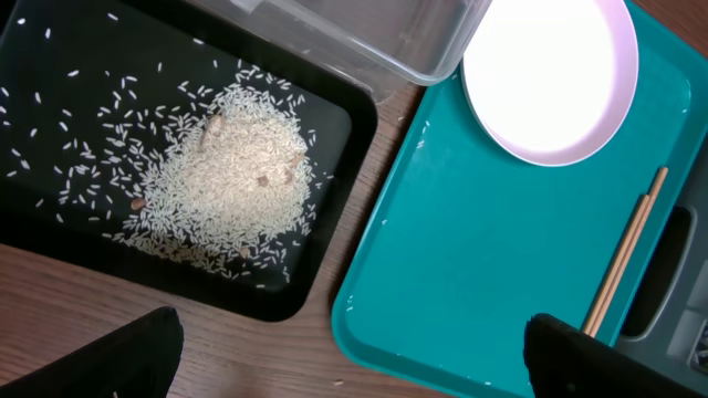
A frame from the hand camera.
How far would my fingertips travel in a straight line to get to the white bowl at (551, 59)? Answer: From the end effector fingertips to the white bowl at (551, 59) it is 35.6 cm.
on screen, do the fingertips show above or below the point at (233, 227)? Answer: In the picture, the fingertips are below the point at (233, 227).
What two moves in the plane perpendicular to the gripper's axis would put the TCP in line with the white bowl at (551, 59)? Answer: The alignment correction needed for the white bowl at (551, 59) in gripper coordinates is 18.9 cm to the right and 4.3 cm up.
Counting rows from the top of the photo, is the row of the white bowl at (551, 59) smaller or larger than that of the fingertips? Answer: The row number is smaller for the white bowl at (551, 59).
